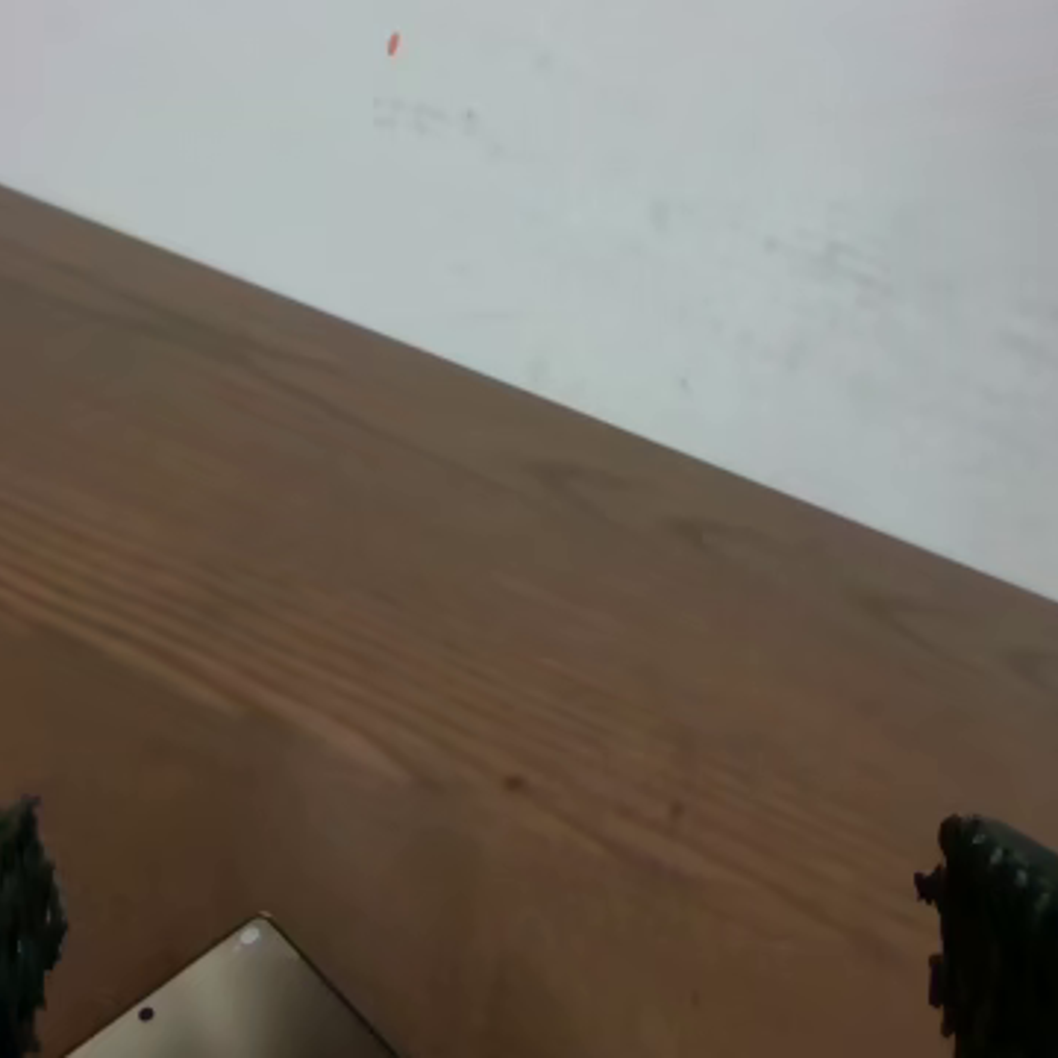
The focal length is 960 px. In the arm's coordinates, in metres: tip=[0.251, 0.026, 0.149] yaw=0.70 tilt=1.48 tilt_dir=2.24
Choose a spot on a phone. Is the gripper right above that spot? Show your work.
Phone: pixel (251, 1003)
Going straight down, the gripper lands: below the picture
Error right in the picture ≈ -0.015 m
Error up in the picture ≈ 0.078 m
Picture right, in the arm's axes = (cos(yaw), sin(yaw)) = (cos(0.70), sin(0.70)) = (0.765, 0.644)
Picture up, in the arm's axes = (-sin(yaw), cos(yaw)) = (-0.644, 0.765)
Move = error right × picture right + error up × picture up = -0.015 × (0.765, 0.644) + 0.078 × (-0.644, 0.765) = (-0.062, 0.050) m
New position = tip + move = (0.251, 0.026) + (-0.062, 0.050) = (0.189, 0.076) m
Length of the move = √((-0.062)² + 0.050²) = 0.080 m
Lined up (within 0.02 m)? 0.080 ≥ 0.02, so no
